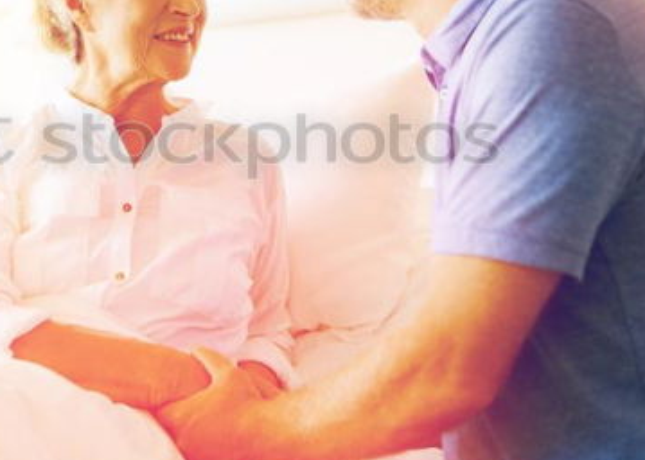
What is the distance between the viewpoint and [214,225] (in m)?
1.47

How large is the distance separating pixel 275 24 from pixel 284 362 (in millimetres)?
799

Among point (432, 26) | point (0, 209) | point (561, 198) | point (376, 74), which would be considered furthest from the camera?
point (376, 74)

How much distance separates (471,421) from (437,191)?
206 mm

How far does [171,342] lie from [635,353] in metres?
0.66

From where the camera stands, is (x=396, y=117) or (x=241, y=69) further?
(x=241, y=69)

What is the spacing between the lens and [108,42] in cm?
162

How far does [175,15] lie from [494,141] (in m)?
0.83

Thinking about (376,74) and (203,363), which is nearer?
(203,363)

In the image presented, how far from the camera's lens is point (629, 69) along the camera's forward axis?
890mm

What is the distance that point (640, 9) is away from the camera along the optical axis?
0.92m

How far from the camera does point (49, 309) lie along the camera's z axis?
1369mm

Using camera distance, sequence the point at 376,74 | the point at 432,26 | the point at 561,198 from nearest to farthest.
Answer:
the point at 561,198, the point at 432,26, the point at 376,74

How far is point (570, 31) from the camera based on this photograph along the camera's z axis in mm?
886

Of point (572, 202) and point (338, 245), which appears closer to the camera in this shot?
point (572, 202)

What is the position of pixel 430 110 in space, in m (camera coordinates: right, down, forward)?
(0.15, -0.16, 1.60)

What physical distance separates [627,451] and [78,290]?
74 cm

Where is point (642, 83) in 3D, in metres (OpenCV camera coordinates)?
(0.24, -0.11, 0.89)

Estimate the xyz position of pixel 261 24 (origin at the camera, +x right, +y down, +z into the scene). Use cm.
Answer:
(-11, -36, 204)

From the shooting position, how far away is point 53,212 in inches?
56.5

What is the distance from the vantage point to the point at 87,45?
1660mm

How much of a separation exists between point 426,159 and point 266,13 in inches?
22.1

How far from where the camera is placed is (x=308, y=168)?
161cm
